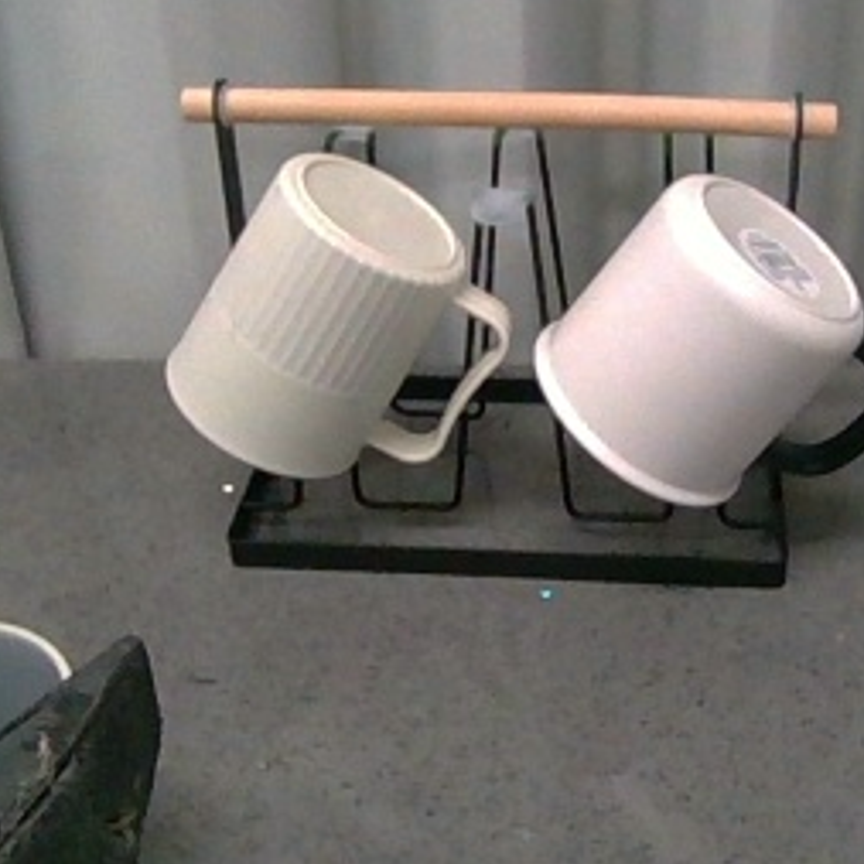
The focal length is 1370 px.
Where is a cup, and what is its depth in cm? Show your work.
Location: (315, 319)
Edge pixels: (264, 471), (429, 203)
Size in the image = sqrt((429 - 264)^2 + (471 - 203)^2) = 315 px
Physical size ≈ 11.6 cm
Distance from the camera = focal length * physical size / size in the image = 1370 * 11.6 / 315 = 50.5 cm
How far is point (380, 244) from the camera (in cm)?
47.4
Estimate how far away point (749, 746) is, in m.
0.470
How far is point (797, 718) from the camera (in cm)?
48.2
